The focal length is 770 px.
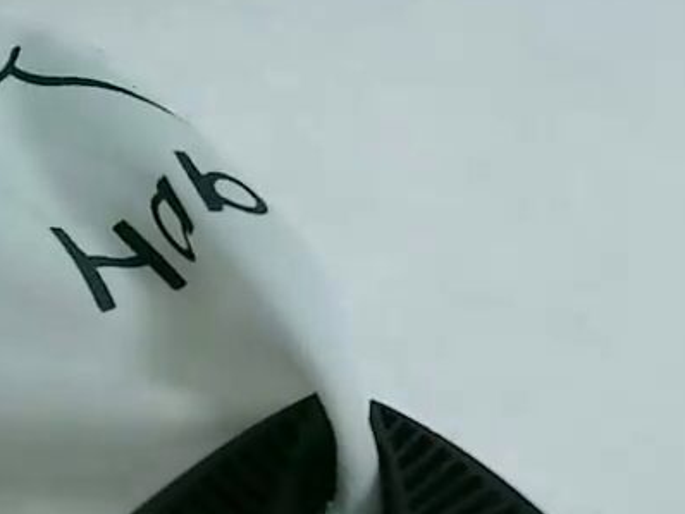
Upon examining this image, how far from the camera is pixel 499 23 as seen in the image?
317 millimetres

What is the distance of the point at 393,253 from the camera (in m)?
0.28

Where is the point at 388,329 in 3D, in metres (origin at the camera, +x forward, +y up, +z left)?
(0.270, -0.025, -0.016)

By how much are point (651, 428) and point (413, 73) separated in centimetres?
17.5

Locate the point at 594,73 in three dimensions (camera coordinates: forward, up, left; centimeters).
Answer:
(33.6, 8.0, -10.9)

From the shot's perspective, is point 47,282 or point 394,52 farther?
point 394,52

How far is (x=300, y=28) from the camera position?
278 millimetres

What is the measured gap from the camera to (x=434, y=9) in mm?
305

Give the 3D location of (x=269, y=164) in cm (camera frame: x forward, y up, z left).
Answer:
(26.3, 3.1, 2.4)

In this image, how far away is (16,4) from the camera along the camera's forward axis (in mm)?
238

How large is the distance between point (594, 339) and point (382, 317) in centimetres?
9.8

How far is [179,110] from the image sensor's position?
0.832ft

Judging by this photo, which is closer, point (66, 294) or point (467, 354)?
point (66, 294)

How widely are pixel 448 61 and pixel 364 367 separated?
0.408ft

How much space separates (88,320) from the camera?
7.88 inches

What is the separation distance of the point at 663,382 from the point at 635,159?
3.88 inches

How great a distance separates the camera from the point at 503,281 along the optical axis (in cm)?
29.5

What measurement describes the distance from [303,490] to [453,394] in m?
0.17

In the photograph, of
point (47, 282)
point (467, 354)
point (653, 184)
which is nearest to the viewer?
point (47, 282)

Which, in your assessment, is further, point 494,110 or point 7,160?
point 494,110

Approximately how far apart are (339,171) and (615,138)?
135 millimetres

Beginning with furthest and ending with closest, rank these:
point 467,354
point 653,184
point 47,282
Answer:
point 653,184, point 467,354, point 47,282

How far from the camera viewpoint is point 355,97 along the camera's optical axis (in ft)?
0.93
